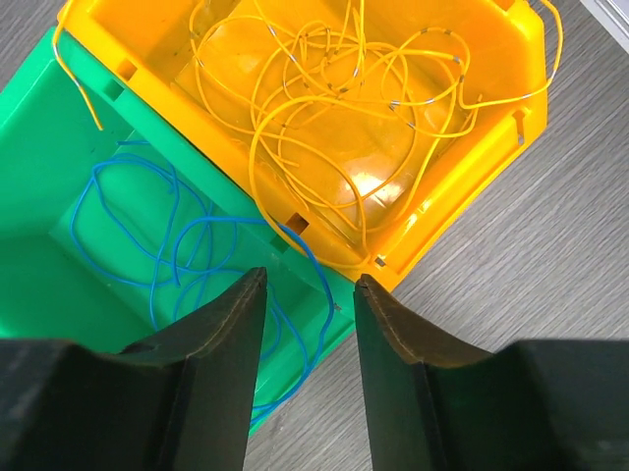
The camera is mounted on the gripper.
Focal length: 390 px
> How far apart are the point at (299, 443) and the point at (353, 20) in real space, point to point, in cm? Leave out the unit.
25.1
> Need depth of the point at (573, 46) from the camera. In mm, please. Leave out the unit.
211
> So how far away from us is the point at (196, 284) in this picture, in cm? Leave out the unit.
23.2
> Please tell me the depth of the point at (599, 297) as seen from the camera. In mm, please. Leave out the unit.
221
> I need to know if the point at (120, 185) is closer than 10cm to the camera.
no
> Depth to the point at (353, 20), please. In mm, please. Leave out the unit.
209
